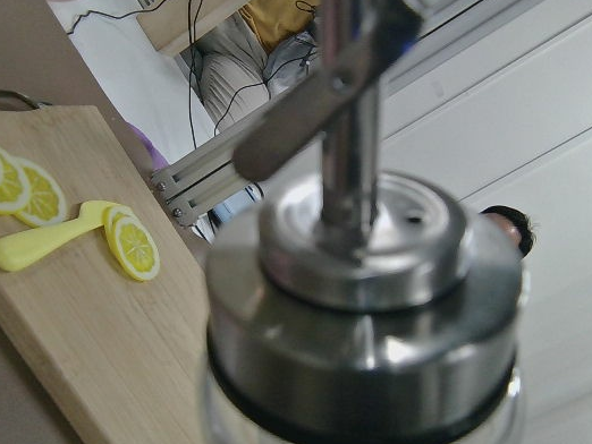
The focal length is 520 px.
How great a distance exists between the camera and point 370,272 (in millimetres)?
152

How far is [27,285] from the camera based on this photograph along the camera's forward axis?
0.325 metres

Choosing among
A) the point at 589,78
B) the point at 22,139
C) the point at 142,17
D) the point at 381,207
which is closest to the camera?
the point at 381,207

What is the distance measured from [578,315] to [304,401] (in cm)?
265.5

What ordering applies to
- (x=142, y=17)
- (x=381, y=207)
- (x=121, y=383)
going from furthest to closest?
1. (x=142, y=17)
2. (x=121, y=383)
3. (x=381, y=207)

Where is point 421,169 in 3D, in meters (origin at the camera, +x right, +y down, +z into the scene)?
(0.580, -0.244, 2.424)

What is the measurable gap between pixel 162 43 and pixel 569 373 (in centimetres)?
219.3

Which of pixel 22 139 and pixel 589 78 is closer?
pixel 22 139

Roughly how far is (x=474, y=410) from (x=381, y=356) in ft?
0.138

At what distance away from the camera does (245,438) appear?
174mm

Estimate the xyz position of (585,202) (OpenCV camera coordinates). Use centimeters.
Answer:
(129.3, -8.9, 233.2)

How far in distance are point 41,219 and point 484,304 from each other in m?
0.306

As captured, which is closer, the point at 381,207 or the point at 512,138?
the point at 381,207

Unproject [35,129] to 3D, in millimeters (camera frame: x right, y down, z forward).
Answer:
(-206, -73, 416)

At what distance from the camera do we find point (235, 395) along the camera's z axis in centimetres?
16.7

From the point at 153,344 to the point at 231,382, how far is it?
258 mm

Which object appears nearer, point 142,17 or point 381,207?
point 381,207

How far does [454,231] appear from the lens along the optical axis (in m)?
0.170

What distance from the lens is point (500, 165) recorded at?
2.362m

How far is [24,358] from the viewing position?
312 millimetres

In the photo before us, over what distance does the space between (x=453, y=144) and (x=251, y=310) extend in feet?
7.759

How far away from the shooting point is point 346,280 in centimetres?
15.2

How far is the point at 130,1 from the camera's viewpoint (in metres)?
1.223
